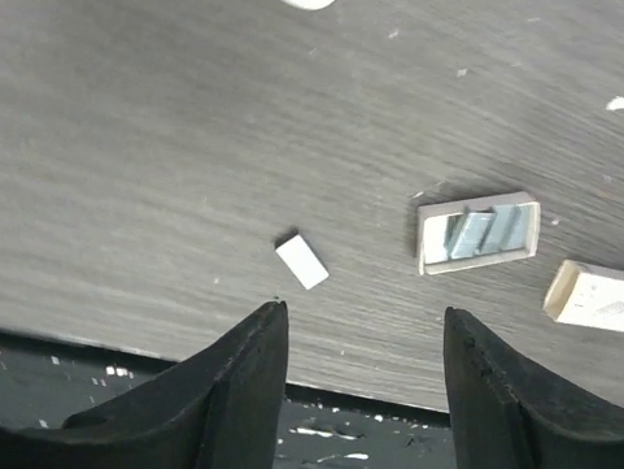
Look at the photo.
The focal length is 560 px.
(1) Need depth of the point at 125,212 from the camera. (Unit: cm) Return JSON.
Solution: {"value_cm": 23.8}
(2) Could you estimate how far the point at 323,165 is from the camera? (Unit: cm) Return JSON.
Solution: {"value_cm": 24.3}
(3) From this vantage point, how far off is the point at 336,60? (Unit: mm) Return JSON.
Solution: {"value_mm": 225}
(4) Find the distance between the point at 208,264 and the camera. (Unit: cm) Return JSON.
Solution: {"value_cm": 25.4}
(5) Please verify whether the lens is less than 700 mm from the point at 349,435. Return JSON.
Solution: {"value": true}
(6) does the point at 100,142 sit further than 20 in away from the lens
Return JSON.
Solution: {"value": false}
